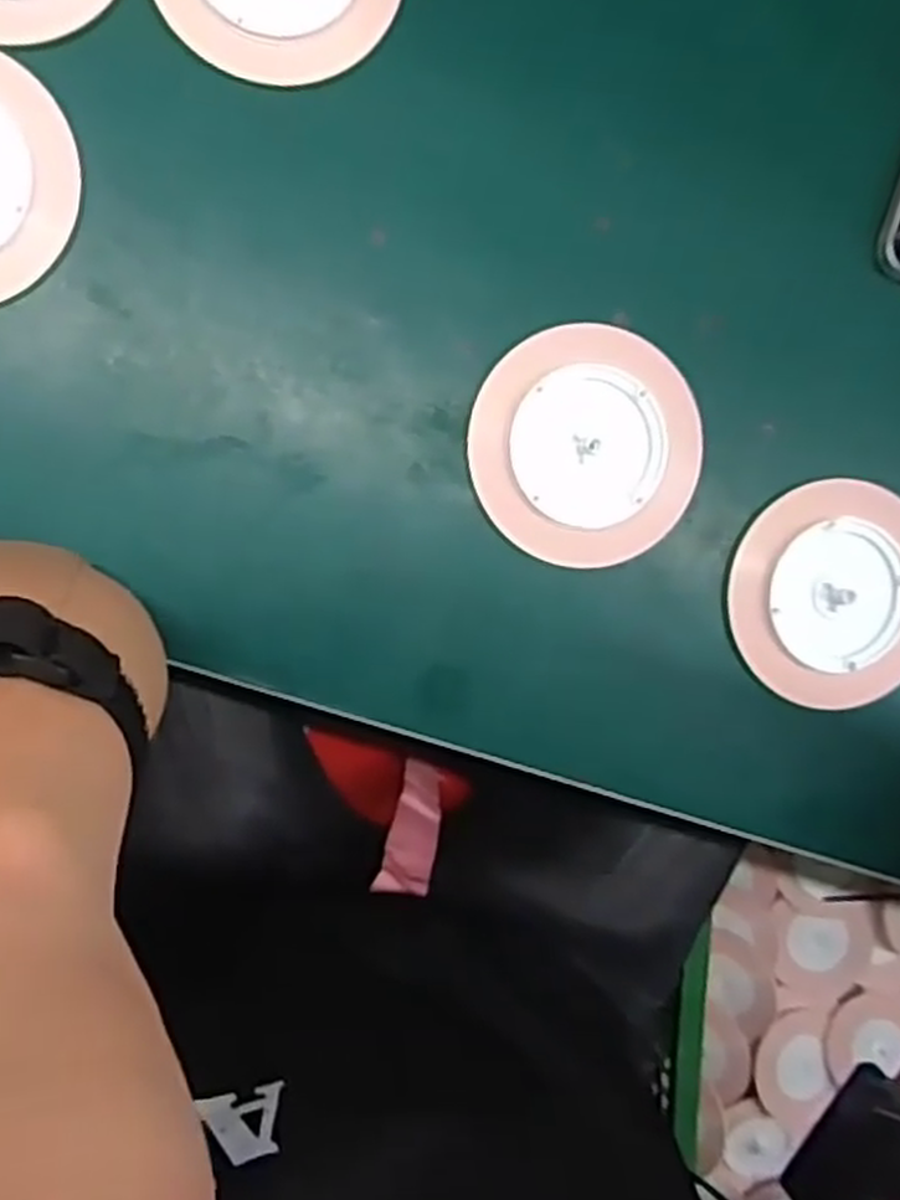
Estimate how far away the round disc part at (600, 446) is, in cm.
41.7
